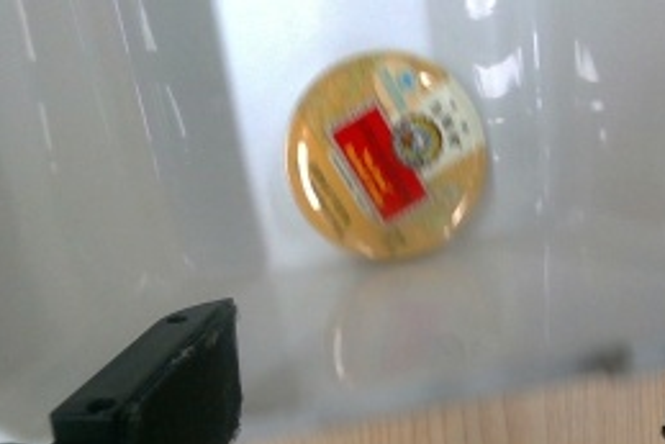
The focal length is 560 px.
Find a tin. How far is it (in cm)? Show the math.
Position in the image: (388, 155)
Endpoints: (377, 55), (395, 255)
Size in the image = √((395 − 377)² + (255 − 55)²) = 201 px
Physical size ≈ 6.5 cm
Depth = focal length × physical size ÷ size in the image = 560 × 6.5 ÷ 201 = 18.1 cm
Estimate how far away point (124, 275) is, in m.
0.215
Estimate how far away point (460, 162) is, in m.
0.190
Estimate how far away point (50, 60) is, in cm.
19.5
